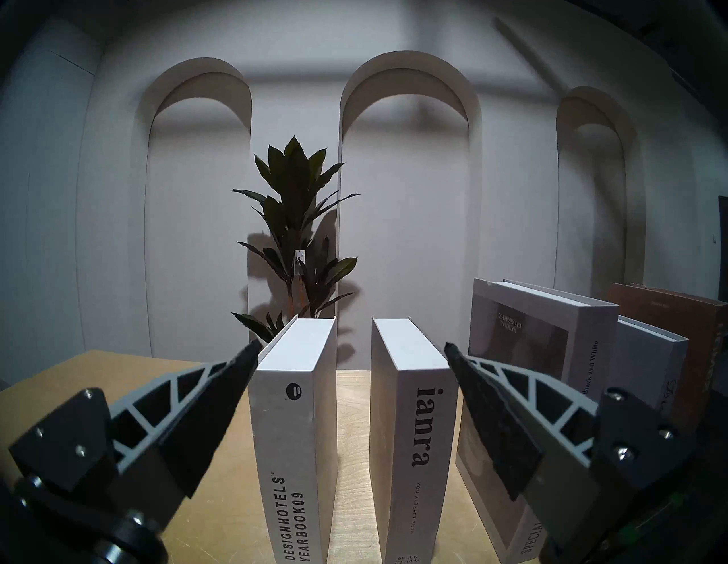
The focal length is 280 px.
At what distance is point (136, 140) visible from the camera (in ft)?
4.849

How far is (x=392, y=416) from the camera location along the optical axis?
205 millimetres

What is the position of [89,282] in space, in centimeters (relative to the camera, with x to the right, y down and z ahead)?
(-172.0, 1.9, 150.3)

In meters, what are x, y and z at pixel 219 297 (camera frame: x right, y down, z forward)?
(-0.871, 0.112, 1.708)

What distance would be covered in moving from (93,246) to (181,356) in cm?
91.1

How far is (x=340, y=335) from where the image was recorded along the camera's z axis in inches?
69.42

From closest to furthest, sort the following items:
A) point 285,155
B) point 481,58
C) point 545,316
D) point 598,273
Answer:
point 545,316
point 285,155
point 481,58
point 598,273

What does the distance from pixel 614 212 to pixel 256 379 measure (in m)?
2.488

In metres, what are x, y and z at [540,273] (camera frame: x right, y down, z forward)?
(1.074, -0.036, 1.525)

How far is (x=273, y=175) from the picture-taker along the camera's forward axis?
116.7 centimetres

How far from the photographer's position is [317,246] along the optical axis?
149.4 centimetres

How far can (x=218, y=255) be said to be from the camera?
1.682m

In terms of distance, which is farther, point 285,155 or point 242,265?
point 242,265

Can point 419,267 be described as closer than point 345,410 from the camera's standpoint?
No

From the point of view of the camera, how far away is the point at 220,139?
161.4cm

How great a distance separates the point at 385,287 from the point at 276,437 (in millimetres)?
1561

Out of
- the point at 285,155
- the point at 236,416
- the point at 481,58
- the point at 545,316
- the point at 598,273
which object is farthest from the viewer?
the point at 598,273

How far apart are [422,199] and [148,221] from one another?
177.3 centimetres

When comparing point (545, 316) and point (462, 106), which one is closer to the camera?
point (545, 316)

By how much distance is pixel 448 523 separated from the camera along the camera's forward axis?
266mm

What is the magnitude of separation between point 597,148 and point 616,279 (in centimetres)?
95.1

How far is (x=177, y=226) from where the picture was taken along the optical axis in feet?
5.460

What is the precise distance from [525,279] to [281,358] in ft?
5.509
